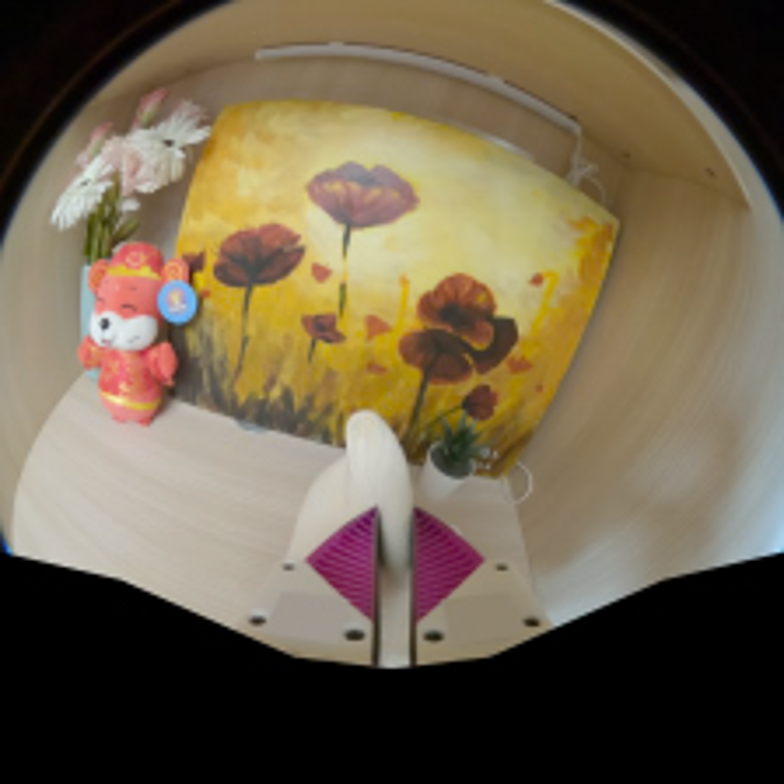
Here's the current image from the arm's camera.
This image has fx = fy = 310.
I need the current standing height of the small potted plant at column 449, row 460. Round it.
12 centimetres

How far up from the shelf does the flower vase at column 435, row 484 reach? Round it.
5 centimetres

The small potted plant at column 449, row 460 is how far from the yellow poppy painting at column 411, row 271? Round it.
21 centimetres

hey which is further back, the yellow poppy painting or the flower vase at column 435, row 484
the flower vase

